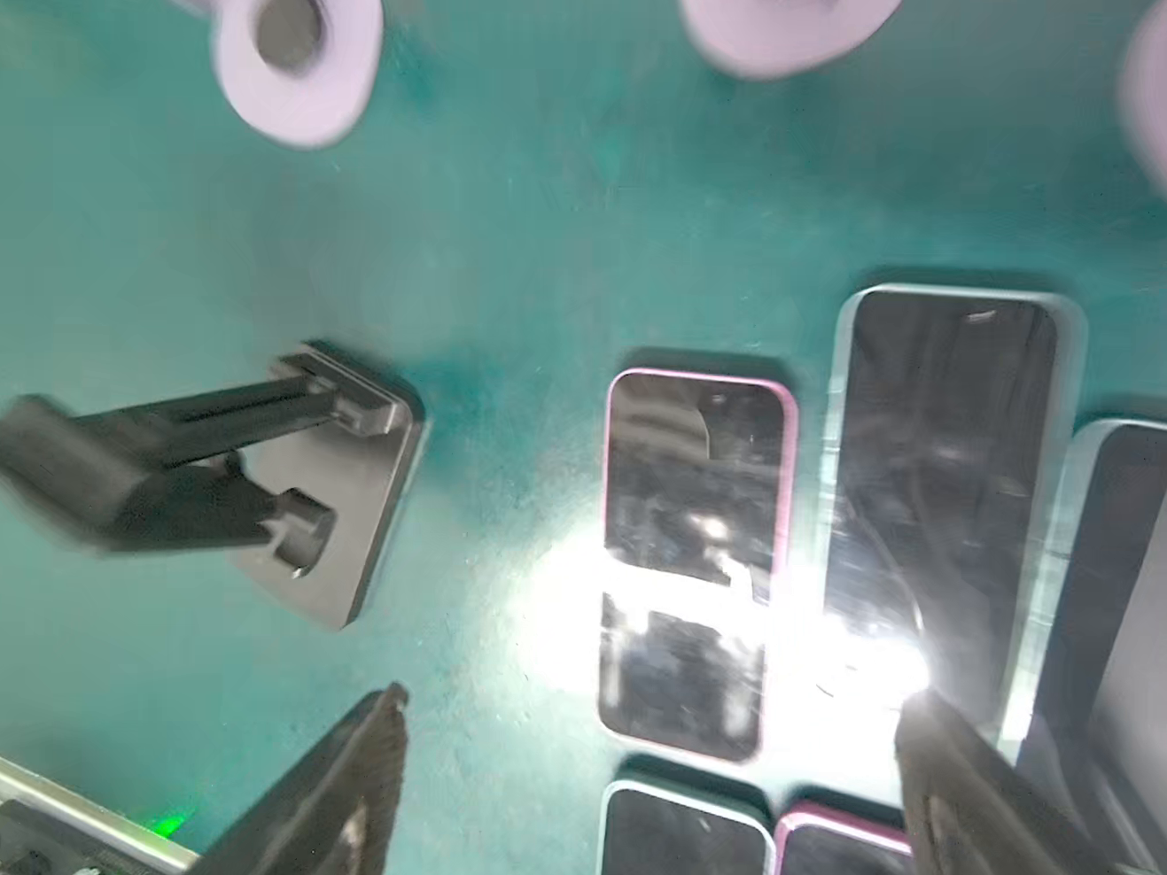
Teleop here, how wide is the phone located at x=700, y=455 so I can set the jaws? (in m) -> roughly 0.067 m
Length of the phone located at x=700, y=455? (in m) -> Around 0.150 m, longest side.
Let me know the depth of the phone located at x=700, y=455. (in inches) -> Its depth is about 9.3 in.
